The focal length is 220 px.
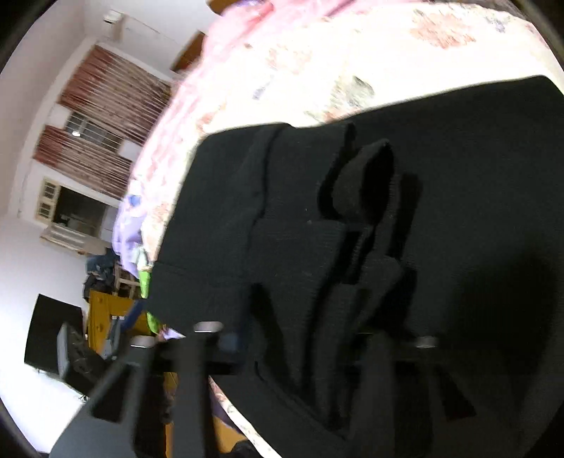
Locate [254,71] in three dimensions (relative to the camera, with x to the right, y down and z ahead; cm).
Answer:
(-6.7, -35.9, 37.6)

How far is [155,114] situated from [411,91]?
166.69 inches

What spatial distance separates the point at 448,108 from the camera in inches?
4.33

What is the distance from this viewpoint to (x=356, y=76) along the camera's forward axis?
0.584 feet

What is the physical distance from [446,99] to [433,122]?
0.03 metres

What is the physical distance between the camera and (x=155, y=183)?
0.65m

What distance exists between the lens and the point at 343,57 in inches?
7.82

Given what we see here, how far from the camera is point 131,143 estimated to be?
9.355 ft

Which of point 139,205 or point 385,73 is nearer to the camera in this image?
point 385,73

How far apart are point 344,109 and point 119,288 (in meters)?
2.77

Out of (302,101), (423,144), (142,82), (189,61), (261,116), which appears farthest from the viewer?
(142,82)

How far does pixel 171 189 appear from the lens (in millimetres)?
427

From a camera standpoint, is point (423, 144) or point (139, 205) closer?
point (423, 144)

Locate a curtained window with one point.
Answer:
(102, 116)

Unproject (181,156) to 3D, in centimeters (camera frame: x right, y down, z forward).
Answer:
(-24.4, -18.5, 45.1)

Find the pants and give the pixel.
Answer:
[299, 252]

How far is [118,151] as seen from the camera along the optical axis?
2725mm

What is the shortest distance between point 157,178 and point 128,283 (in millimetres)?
2011

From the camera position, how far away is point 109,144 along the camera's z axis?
101.31 inches
